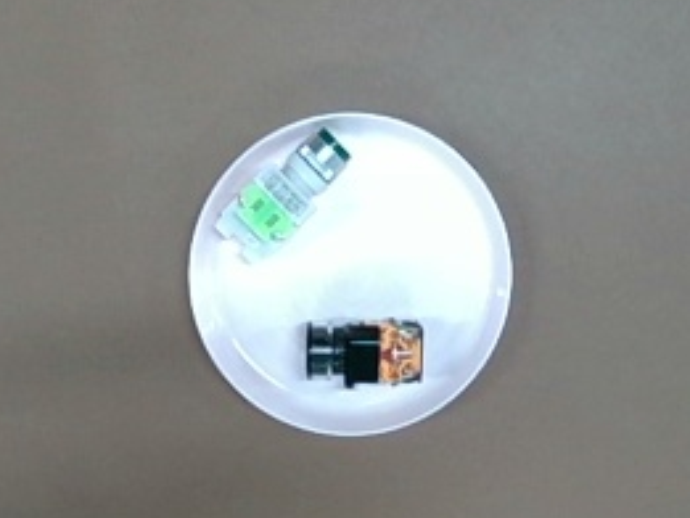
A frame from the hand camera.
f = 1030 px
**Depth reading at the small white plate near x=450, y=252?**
60.1 cm

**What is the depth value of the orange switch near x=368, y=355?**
58.7 cm

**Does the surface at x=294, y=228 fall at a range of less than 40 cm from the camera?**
no

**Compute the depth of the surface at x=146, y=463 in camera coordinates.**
61.7 cm

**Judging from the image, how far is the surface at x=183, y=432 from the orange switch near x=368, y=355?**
12.6 cm

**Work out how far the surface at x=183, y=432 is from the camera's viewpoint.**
61.6 cm

